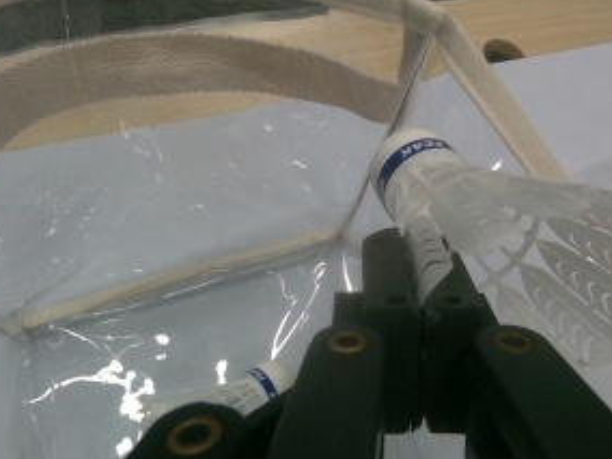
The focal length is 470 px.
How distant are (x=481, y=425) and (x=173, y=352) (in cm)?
25.5

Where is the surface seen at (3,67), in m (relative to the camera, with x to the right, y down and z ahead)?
(-0.090, -0.048, 0.151)

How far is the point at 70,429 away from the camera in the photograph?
0.27 metres

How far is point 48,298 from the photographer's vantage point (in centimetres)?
29.8

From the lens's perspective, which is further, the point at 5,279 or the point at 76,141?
the point at 76,141

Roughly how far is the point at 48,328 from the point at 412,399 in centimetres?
27.2

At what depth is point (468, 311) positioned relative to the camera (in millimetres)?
75

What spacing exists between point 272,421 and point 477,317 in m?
0.04

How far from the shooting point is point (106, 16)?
15.3 centimetres

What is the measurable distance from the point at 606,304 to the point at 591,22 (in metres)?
0.54

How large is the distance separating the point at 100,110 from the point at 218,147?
0.09 m

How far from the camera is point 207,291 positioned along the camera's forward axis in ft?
1.02

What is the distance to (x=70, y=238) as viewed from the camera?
0.31 m

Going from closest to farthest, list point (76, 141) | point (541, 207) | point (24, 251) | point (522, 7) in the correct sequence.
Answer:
1. point (541, 207)
2. point (24, 251)
3. point (76, 141)
4. point (522, 7)

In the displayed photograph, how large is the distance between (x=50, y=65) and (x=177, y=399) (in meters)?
0.20

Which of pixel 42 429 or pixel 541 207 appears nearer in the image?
pixel 541 207

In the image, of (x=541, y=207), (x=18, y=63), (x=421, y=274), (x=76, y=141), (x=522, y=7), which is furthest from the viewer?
(x=522, y=7)

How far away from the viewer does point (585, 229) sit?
118 mm

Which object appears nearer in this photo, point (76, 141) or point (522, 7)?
point (76, 141)

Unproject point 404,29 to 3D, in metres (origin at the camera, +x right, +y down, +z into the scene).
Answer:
(0.033, -0.067, 0.155)

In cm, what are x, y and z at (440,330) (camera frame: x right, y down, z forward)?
(2.2, 1.7, 7.5)

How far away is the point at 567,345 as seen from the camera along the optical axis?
0.13m

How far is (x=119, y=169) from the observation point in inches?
13.25
